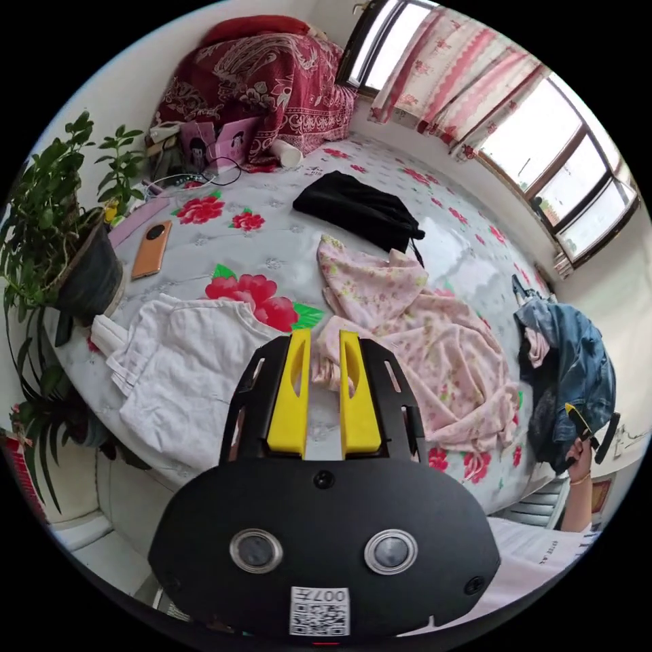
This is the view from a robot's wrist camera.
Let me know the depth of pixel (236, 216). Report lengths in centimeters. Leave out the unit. 43.3
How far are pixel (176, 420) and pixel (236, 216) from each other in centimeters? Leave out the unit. 50.1
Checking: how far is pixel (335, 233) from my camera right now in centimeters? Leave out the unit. 49.1
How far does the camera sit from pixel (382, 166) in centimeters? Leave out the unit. 85.8
